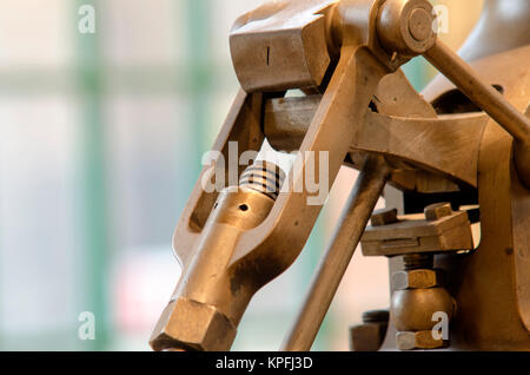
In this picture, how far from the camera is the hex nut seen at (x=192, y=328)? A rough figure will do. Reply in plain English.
Relative to the camera, the hex nut seen at (x=192, y=328) sits at a depth of 866mm.
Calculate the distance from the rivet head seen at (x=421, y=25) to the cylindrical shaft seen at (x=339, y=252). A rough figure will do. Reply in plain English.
The segment joining the rivet head seen at (x=421, y=25) and the cylindrical shaft seen at (x=339, y=252) has a length of 153mm.
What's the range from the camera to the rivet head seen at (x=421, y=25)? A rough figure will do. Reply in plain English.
From where the picture was taken, the rivet head seen at (x=421, y=25) is about 934mm away.
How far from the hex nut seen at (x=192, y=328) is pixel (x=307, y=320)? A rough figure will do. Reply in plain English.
In the real scene, pixel (x=307, y=320) and the hex nut seen at (x=192, y=328) are separated by 103mm, point to point.
